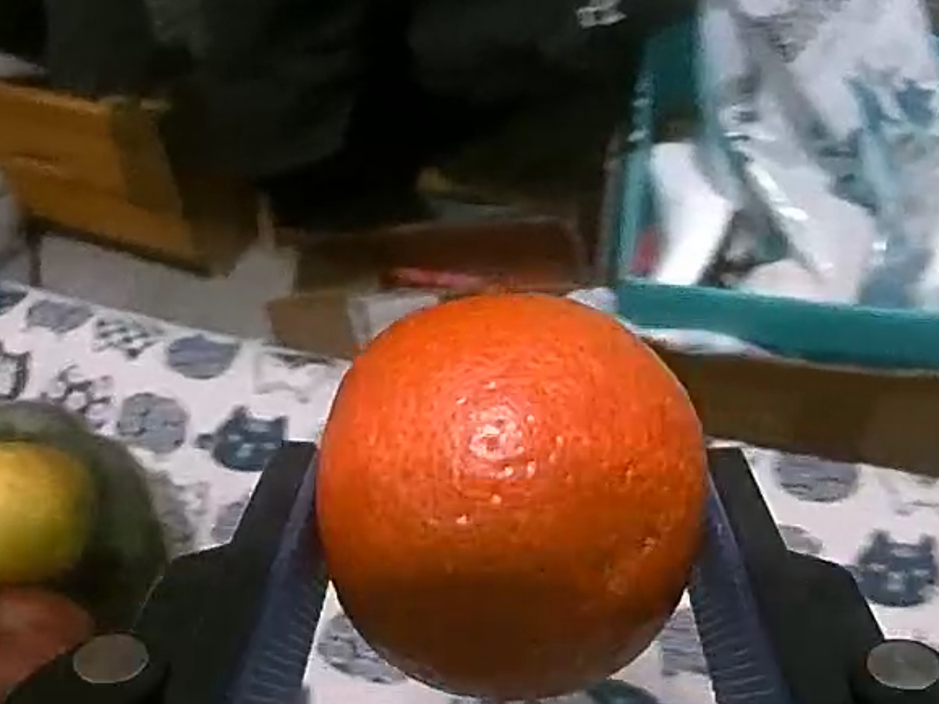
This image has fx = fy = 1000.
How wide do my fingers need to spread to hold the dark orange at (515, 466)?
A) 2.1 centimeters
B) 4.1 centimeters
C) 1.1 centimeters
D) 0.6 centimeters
B
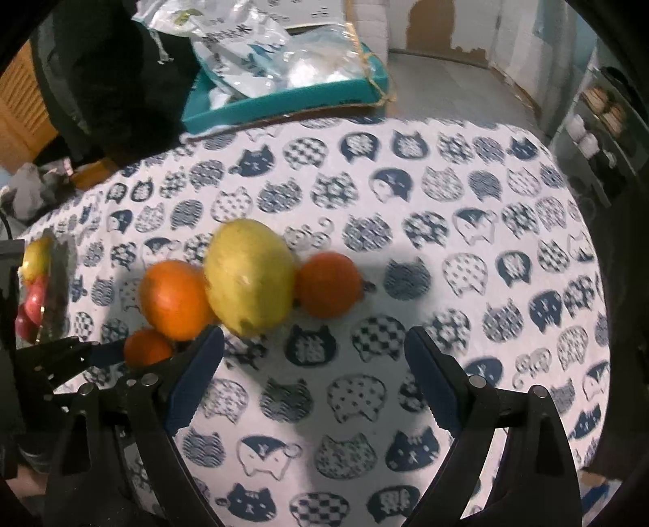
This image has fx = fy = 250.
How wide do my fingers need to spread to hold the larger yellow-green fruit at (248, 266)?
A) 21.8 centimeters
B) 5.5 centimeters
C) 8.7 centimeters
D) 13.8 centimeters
B
